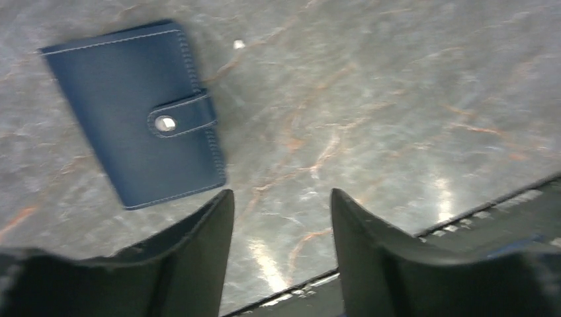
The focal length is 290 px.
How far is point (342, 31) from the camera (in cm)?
18.9
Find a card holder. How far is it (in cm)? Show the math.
Pixel: (123, 70)
Edges: (109, 33), (175, 198)
Size in the image = √((175 − 109)² + (198 − 33)²) = 178 px
Real size ≈ 10.4 cm
Distance = focal length × real size ÷ size in the image = 290 × 10.4 ÷ 178 = 16.9 cm
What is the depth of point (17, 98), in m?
0.169
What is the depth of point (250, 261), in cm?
24.9
